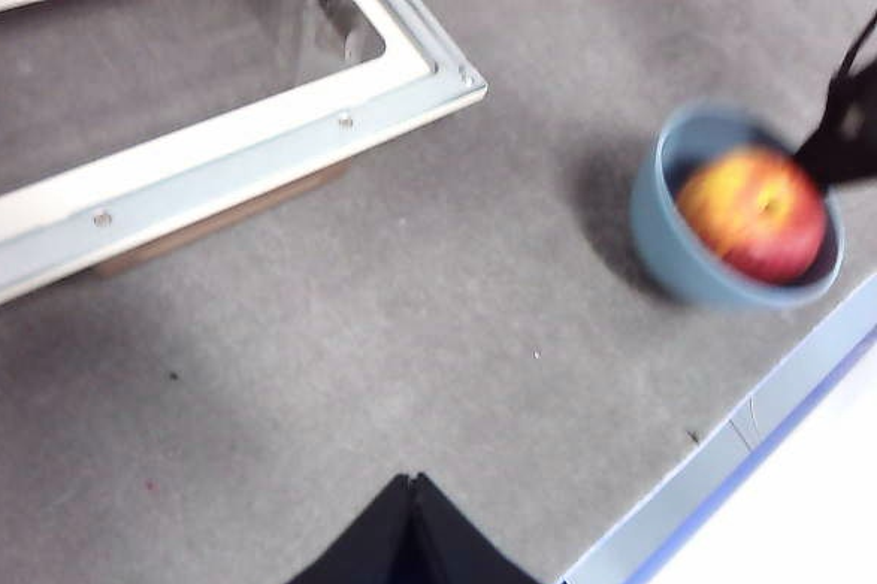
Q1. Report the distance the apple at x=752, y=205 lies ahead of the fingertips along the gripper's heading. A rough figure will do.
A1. around 26 centimeters

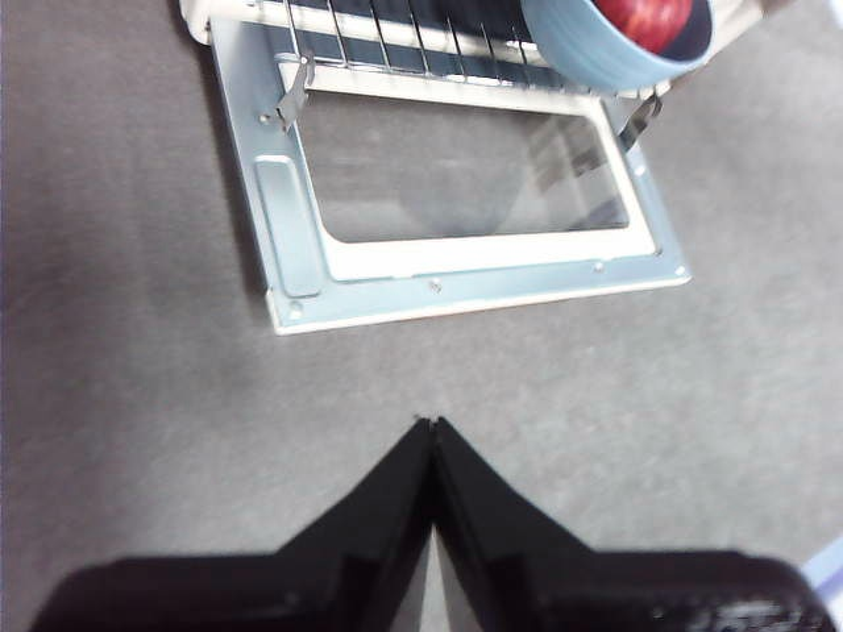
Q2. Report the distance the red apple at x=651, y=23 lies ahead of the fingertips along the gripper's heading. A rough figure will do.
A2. around 28 centimeters

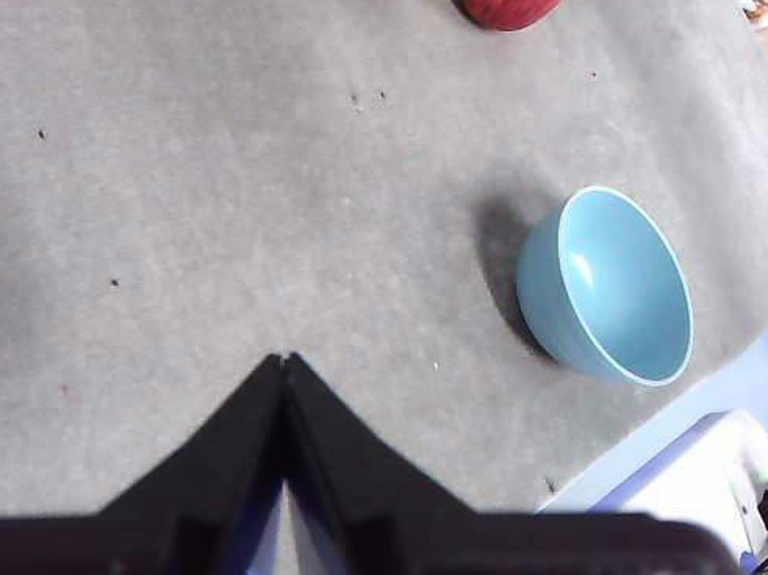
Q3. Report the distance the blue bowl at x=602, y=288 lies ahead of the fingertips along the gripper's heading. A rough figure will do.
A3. around 33 centimeters

